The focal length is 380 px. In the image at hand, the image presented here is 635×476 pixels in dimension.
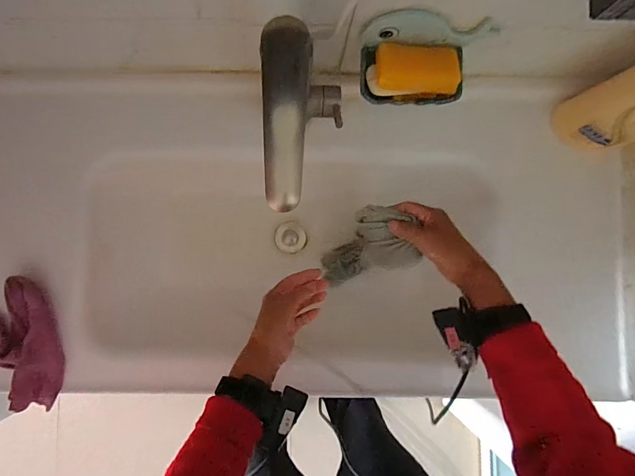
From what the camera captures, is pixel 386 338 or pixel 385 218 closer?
pixel 385 218

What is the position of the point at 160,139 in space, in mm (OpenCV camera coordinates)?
(-267, -167, 623)

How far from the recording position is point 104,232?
0.582 m

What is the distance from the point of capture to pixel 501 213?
625 mm

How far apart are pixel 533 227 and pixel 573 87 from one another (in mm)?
209

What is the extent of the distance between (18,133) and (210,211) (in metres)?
0.308

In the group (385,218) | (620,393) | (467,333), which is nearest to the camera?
(467,333)

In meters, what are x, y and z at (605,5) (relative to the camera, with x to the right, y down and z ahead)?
(0.203, -0.165, 0.285)

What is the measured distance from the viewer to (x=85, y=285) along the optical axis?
55.9 cm

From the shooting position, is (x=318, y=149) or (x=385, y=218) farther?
(x=318, y=149)

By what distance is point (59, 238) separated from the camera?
54.7 cm

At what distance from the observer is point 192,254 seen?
26.41 inches

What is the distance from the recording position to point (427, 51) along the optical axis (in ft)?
1.579

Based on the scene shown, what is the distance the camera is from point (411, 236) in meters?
0.498

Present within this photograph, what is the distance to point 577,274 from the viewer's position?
622mm

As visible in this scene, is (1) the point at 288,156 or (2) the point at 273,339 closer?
(1) the point at 288,156

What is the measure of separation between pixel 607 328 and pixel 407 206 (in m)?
0.377

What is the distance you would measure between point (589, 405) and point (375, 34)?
450mm

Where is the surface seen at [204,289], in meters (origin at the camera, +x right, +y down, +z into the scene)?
(-0.207, 0.094, 0.674)

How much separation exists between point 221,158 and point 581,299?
63.1 cm

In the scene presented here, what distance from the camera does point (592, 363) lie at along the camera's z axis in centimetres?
60.7

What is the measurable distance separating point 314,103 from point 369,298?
383 millimetres

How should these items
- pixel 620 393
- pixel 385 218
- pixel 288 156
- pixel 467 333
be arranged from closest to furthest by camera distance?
1. pixel 288 156
2. pixel 467 333
3. pixel 385 218
4. pixel 620 393
